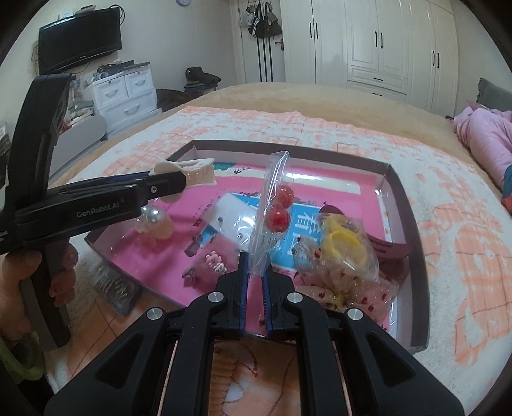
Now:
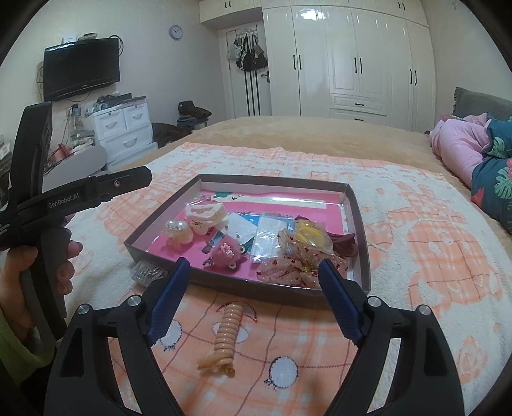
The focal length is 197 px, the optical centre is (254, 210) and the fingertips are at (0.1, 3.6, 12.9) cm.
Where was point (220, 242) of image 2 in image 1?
[208, 246]
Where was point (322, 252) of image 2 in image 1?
[365, 279]
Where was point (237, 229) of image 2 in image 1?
[236, 224]
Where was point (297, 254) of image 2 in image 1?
[326, 279]
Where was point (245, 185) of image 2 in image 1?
[253, 155]
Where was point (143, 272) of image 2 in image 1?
[104, 284]
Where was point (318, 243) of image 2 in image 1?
[358, 261]
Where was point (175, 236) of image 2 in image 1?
[147, 230]
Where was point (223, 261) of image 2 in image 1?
[210, 277]
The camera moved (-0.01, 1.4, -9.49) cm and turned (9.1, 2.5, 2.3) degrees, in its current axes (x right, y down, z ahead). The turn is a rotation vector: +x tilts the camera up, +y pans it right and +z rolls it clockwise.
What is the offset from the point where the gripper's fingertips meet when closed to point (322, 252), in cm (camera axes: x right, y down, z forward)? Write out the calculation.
Match in image 1: (365, 279)
Lens distortion: too large to triangulate
Depth ≈ 20.4 cm
Right of the camera ≈ 7.5 cm
Down from the camera ≈ 4.6 cm
Offset = (right, down, depth) - fingertips = (7.5, 4.6, 20.4) - (0.1, 3.6, 12.9) = (7.4, 1.0, 7.5) cm
Would closing now pinch that exact spot? no
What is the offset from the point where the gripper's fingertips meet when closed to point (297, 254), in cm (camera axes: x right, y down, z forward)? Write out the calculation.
Match in image 1: (326, 279)
Lens distortion: small
With the camera's turn undone = (326, 279) rotated by (-9.1, -2.5, -2.3) degrees = (325, 312)
Disparity in y = 312 - 254 = 58 px
Pixels from centre = 312 - 210 = 102 px
Depth = (focal length * move down - pixels from centre * move ahead) / disparity = (197 * 1.4 - 102 * (-9.49)) / 58 = (275.8 - (-967.98)) / 58 = 1243.78 / 58 = 21.4 cm
Right of the camera ≈ 4.8 cm
Down from the camera ≈ 4.9 cm
Offset = (right, down, depth) - fingertips = (4.8, 4.9, 21.4) - (0.1, 3.6, 12.9) = (4.7, 1.3, 8.5) cm
Would closing now pinch that exact spot? no
